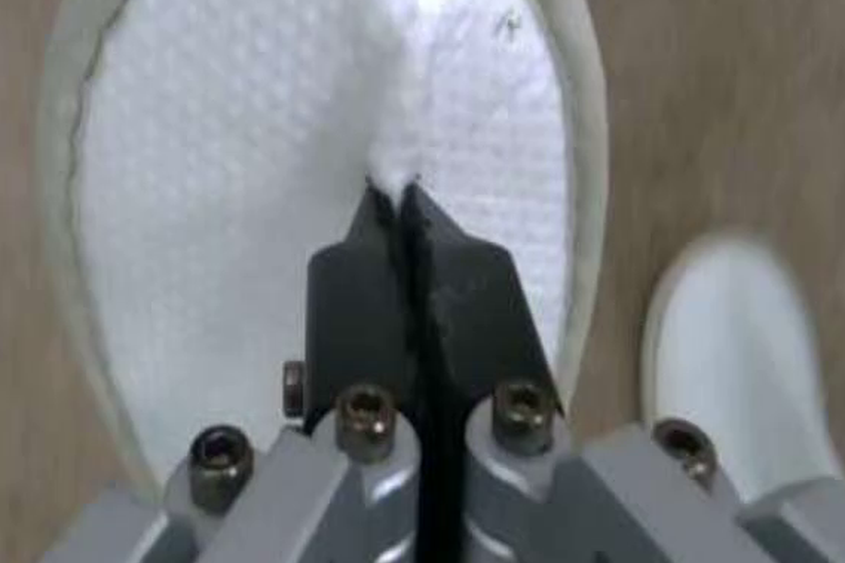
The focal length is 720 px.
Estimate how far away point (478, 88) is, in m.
0.14
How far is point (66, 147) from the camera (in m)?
0.15
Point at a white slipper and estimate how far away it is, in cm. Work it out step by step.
Position in the image: (728, 343)
Opposite edges: (642, 388), (816, 349)
Size in pixels = sqrt((816 - 642)^2 + (388 - 349)^2) = 178 px
Actual size ≈ 9.9 cm
Depth = focal length * actual size / size in pixels = 720 * 9.9 / 178 = 40.0 cm
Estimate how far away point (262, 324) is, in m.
0.16
